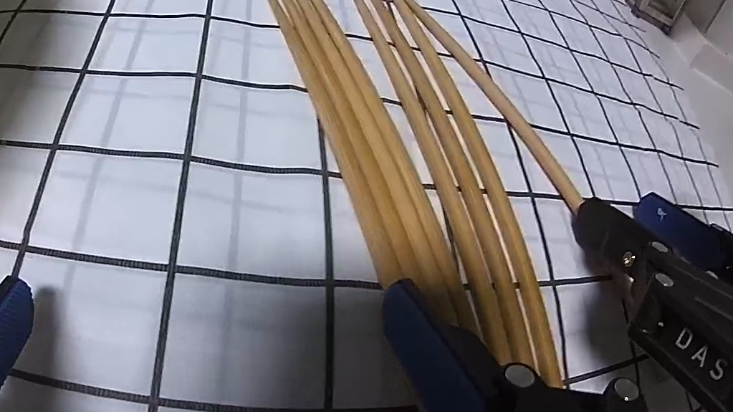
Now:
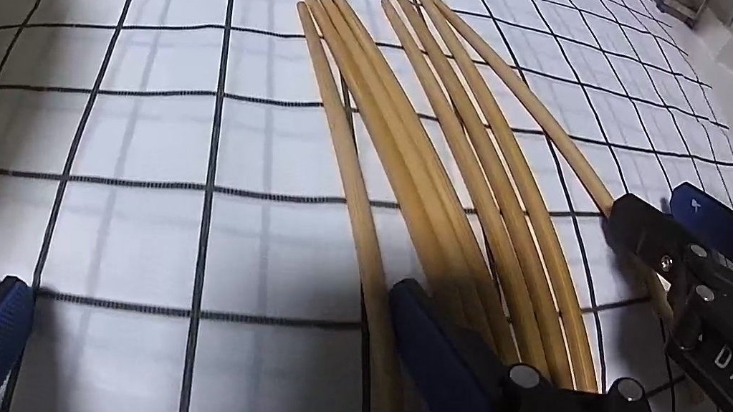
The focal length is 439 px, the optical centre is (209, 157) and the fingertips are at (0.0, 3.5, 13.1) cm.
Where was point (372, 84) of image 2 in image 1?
[340, 70]
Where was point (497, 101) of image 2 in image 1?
[460, 90]
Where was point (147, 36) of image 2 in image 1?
[134, 22]
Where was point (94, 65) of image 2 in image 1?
[83, 48]
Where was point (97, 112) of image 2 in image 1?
[86, 90]
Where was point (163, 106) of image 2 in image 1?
[147, 85]
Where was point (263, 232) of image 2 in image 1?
[236, 198]
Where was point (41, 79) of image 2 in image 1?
[34, 59]
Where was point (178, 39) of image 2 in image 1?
[162, 26]
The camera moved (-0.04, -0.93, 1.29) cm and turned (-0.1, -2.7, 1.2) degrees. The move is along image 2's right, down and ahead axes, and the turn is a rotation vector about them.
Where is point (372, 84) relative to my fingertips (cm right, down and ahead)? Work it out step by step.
Match in image 1: (340, 70)
Lens distortion: small
Without the rotation = (340, 70) rotated by (0.1, 2.7, -1.2) degrees = (361, 65)
Disparity in y = 65 − 84 = -19 px
Pixels from centre = 65 − 157 = -92 px
Depth = (focal length × move down − pixels from centre × move ahead) / disparity = (439 × (-0.93) − (-92) × 1.29) / (-19) = (-408.27 − (-118.68)) / (-19) = -289.59 / (-19) = 15.2 cm
Right of the camera ≈ 6.0 cm
Down from the camera ≈ -2.7 cm
From the fingertips = (right, down, depth) − fingertips = (6.0, -2.7, 15.2) − (0.0, 3.5, 13.1) = (6.0, -6.2, 2.1) cm
If I closed now, would that point be between the fingertips? no
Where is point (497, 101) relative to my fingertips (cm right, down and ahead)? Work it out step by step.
Match in image 1: (460, 90)
Lens distortion: large, but it has little effect on this depth
Without the rotation = (460, 90) rotated by (0.1, 2.7, -1.2) degrees = (487, 82)
Disparity in y = 82 − 101 = -19 px
Pixels from centre = 82 − 157 = -75 px
Depth = (focal length × move down − pixels from centre × move ahead) / disparity = (439 × (-0.93) − (-75) × 1.29) / (-19) = (-408.27 − (-96.75)) / (-19) = -311.52 / (-19) = 16.4 cm
Right of the camera ≈ 12.8 cm
Down from the camera ≈ -2.5 cm
From the fingertips = (right, down, depth) − fingertips = (12.8, -2.5, 16.4) − (0.0, 3.5, 13.1) = (12.8, -6.0, 3.3) cm
If I closed now, would that point be between the fingertips? no
